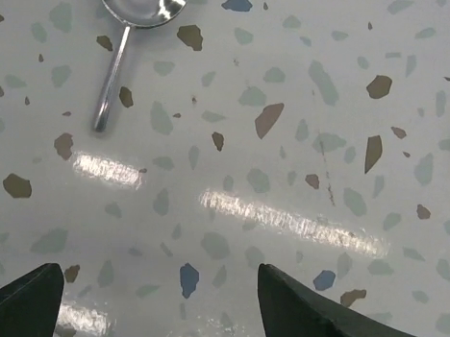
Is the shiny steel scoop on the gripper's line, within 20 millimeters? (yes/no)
No.
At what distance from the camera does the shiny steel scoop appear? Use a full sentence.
The shiny steel scoop sits 224 millimeters from the camera.
